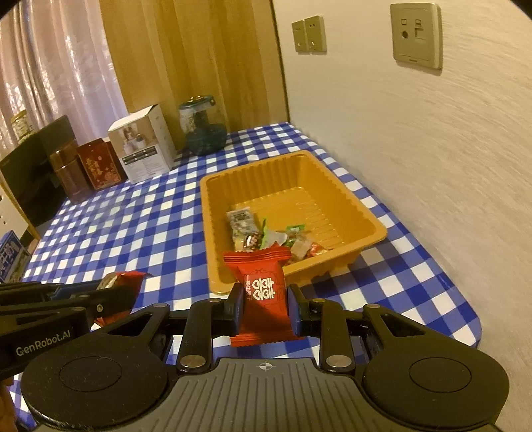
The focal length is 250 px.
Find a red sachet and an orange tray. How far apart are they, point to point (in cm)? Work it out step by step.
Red sachet: at (265, 323), depth ≈ 13.1 cm
Orange tray: at (289, 189), depth ≈ 48.9 cm
Gap in the image plane ≈ 13.8 cm
Depth gap = 48.9 - 13.1 = 35.8 cm
Distance = √(gap in the image plane² + depth gap²) = √(13.8² + 35.8²) = 38.4 cm
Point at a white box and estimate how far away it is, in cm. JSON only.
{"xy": [141, 140], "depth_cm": 58.6}
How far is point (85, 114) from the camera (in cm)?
123.7
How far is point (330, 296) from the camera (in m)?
0.30
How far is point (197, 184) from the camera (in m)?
0.57
